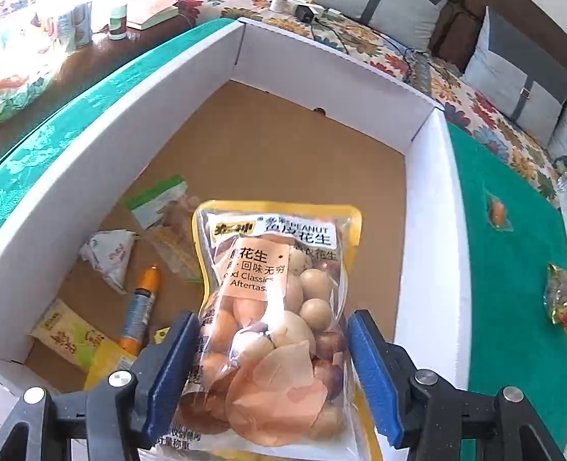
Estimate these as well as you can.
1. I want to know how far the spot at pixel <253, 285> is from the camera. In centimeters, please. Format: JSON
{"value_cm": 11.2}
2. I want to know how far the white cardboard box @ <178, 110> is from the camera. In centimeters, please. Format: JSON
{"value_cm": 31.7}
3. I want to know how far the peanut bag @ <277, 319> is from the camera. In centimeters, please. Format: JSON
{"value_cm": 10.5}
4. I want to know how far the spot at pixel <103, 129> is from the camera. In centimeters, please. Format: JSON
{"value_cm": 19.7}
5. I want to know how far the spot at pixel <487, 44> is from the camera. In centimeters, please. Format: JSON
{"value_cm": 95.1}
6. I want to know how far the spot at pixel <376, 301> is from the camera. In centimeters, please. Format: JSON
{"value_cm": 29.7}
